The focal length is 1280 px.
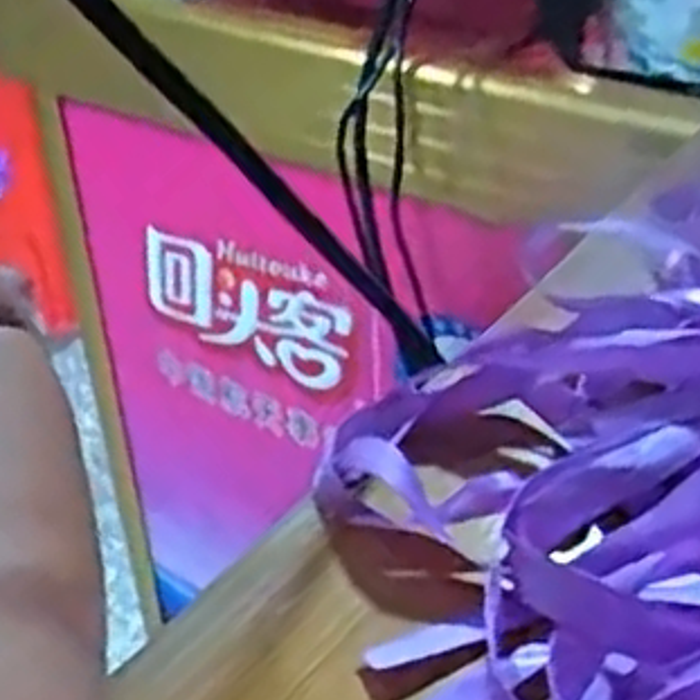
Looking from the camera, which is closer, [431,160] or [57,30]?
[431,160]

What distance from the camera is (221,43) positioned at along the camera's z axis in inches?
26.26

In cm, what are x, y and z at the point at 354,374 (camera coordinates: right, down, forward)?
(0.2, 1.4, 71.5)

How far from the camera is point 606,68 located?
21.86 inches

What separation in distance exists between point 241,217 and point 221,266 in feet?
0.152

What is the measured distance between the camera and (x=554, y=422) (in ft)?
0.986

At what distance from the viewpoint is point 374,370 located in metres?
0.697

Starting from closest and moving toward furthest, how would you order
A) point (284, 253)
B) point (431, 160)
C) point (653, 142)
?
1. point (653, 142)
2. point (431, 160)
3. point (284, 253)

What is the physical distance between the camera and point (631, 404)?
0.946 feet

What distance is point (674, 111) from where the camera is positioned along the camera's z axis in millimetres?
509

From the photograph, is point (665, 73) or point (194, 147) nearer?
point (665, 73)

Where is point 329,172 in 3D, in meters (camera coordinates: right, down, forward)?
(-0.011, -0.089, 0.653)

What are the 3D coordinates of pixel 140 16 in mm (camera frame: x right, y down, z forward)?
(-113, -179, 692)

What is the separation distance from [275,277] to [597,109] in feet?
0.788

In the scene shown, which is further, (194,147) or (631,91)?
(194,147)

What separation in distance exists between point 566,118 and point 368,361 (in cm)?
20.8

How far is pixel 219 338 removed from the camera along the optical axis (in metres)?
0.773

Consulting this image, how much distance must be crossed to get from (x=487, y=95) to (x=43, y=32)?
323 millimetres

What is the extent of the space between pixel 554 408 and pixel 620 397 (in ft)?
0.053

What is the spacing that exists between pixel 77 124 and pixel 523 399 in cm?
51.3

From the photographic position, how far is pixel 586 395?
11.81 inches

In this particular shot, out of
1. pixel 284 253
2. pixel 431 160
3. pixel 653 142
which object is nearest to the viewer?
pixel 653 142

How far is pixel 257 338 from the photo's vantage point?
0.752 meters
